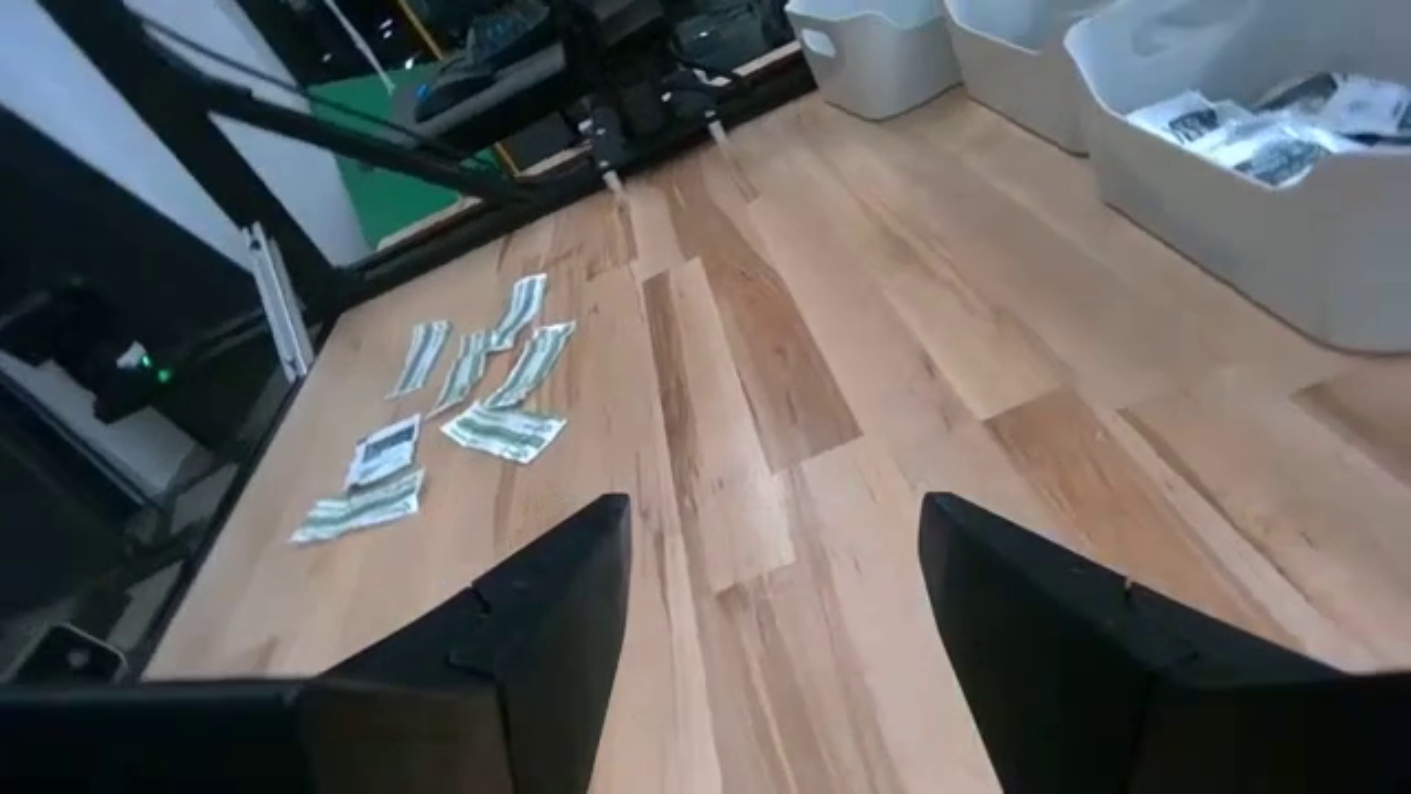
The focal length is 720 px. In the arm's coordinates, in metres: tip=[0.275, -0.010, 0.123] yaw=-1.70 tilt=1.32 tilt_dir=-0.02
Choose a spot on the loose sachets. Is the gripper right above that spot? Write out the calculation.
Loose sachets: pixel (508, 433)
Spot straight below the gripper: below the picture
Error right in the picture ≈ -0.198 m
Error up in the picture ≈ 0.251 m
Picture right, in the arm's axes = (cos(yaw), sin(yaw)) = (cos(-1.70), sin(-1.70)) = (-0.129, -0.992)
Picture up, in the arm's axes = (-sin(yaw), cos(yaw)) = (0.992, -0.129)
Move = error right × picture right + error up × picture up = -0.198 × (-0.129, -0.992) + 0.251 × (0.992, -0.129) = (0.275, 0.164) m
New position = tip + move = (0.275, -0.010) + (0.275, 0.164) = (0.550, 0.154) m
Length of the move = √(0.275² + 0.164²) = 0.320 m
Lined up (within 0.02 m)? 0.320 ≥ 0.02, so no
